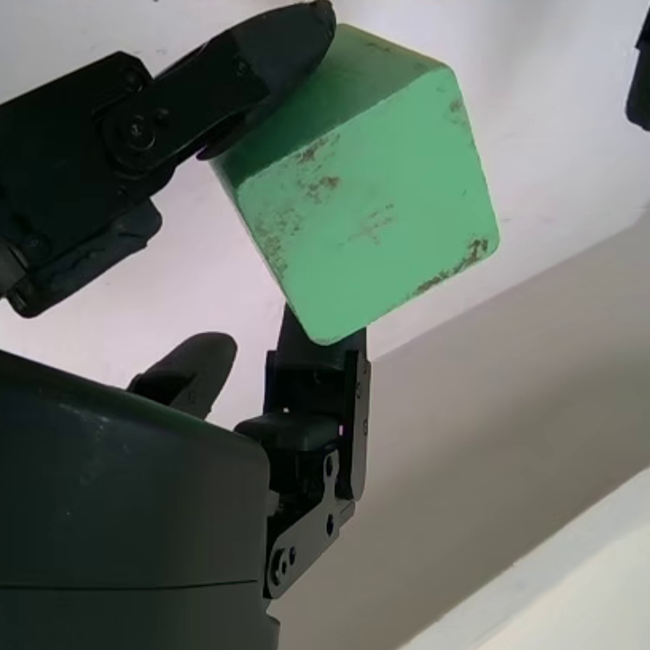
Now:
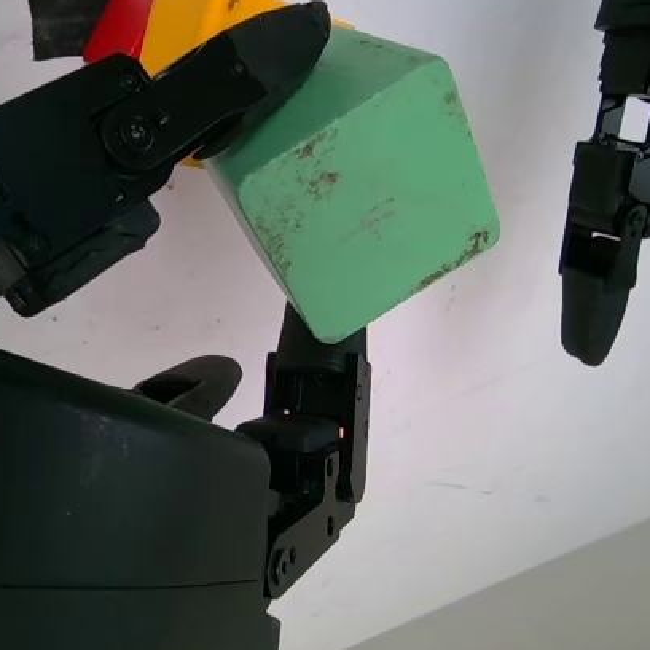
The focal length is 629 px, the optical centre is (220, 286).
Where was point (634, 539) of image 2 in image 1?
[623, 242]
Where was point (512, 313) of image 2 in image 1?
[559, 55]
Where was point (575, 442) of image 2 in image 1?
[590, 166]
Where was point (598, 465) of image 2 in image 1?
[604, 184]
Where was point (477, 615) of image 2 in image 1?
[491, 318]
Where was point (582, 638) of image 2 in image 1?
[575, 324]
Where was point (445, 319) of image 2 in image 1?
[501, 70]
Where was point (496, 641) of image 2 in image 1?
[507, 336]
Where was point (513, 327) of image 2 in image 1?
[558, 69]
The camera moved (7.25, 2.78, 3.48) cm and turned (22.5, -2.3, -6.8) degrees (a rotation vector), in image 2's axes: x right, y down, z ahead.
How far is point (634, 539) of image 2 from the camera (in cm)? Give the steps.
In image 1: (623, 242)
Lens distortion: small
With the camera's turn undone = (623, 242) rotated by (-22.5, 2.3, 6.8) degrees = (676, 555)
Parallax in x = 676 − 634 = 42 px
Pixels from centre = 676 − 220 = 456 px
Depth = (focal length × move right − pixels from centre × move ahead) ÷ parallax = (629 × 7.25 − 456 × 3.48) ÷ 42 = (4560.25 − 1586.88) ÷ 42 = 2973.37 ÷ 42 = 70.8 cm
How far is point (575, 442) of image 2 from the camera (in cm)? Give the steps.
In image 1: (590, 166)
Lens distortion: small
With the camera's turn undone = (590, 166) rotated by (-22.5, 2.3, 6.8) degrees = (629, 465)
Parallax in x = 629 − 575 = 54 px
Pixels from centre = 629 − 220 = 409 px
Depth = (focal length × move right − pixels from centre × move ahead) ÷ parallax = (629 × 7.25 − 409 × 3.48) ÷ 54 = (4560.25 − 1423.32) ÷ 54 = 3136.93 ÷ 54 = 58.1 cm
